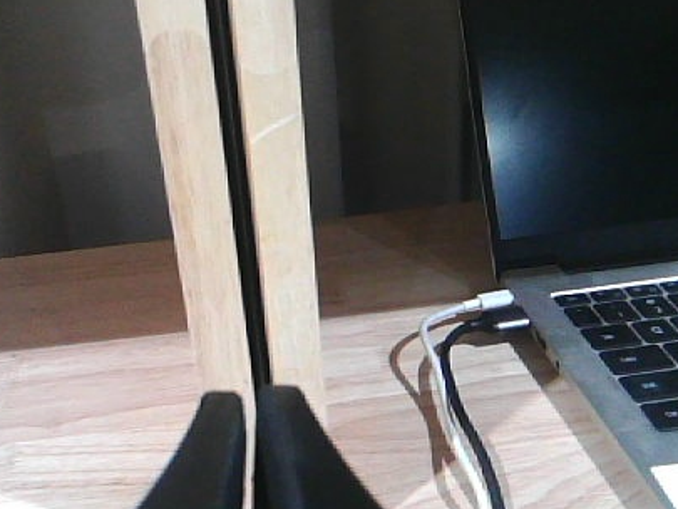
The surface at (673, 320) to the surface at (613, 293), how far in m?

Approximately 0.032m

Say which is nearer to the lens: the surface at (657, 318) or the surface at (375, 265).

The surface at (657, 318)

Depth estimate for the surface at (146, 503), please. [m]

Approximately 0.083m

